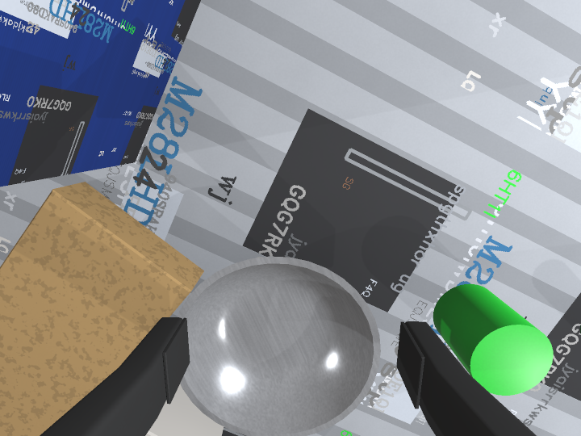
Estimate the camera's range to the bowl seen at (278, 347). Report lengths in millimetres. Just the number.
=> 169
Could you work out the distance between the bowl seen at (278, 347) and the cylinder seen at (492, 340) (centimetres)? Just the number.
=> 9.5
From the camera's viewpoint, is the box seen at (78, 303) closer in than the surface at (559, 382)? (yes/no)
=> Yes.
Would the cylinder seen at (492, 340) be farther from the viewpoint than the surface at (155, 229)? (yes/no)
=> No.
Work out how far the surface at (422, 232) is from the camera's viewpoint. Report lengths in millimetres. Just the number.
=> 158
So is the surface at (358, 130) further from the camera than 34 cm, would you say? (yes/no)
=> No.
